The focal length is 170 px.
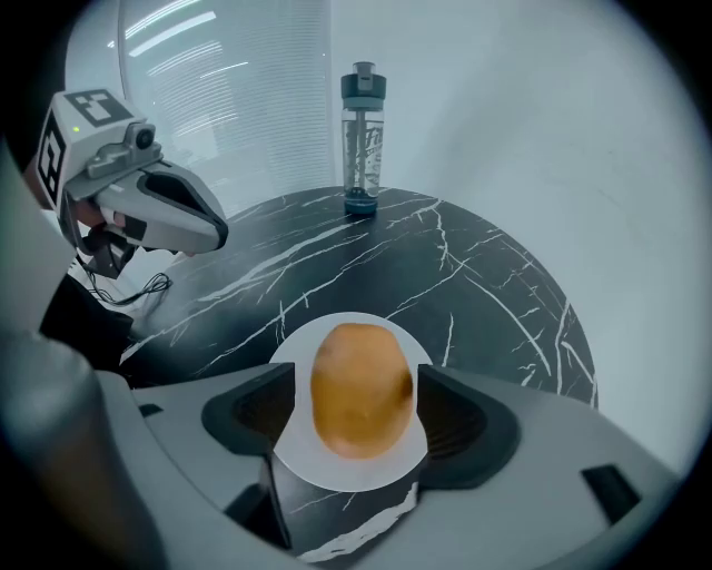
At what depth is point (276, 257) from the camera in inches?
9.75

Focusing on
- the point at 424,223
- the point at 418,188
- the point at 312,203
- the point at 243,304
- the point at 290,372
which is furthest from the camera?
the point at 418,188

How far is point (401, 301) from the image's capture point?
0.20 m

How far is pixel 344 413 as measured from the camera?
71 millimetres

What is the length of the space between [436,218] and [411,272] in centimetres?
18.8

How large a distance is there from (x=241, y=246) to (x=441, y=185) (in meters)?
0.56

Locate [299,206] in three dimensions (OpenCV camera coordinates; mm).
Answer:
(-133, -178, 365)

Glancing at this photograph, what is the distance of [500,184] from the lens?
31.3cm

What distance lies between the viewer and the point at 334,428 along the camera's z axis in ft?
0.22

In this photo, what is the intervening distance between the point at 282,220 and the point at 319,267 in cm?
17.4

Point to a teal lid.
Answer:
(364, 88)

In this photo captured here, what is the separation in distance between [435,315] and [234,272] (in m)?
0.29

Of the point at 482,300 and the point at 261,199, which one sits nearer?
the point at 482,300

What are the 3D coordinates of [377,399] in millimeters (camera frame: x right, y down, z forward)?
(11, 59, 74)

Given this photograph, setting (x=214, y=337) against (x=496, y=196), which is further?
(x=496, y=196)

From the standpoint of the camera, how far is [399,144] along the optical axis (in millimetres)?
491

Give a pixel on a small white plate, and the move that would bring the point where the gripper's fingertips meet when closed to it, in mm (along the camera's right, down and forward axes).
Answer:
(295, 344), offset (-52, 7, 45)

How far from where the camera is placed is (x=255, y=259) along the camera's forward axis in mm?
246

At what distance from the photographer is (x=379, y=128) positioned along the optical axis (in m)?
0.21
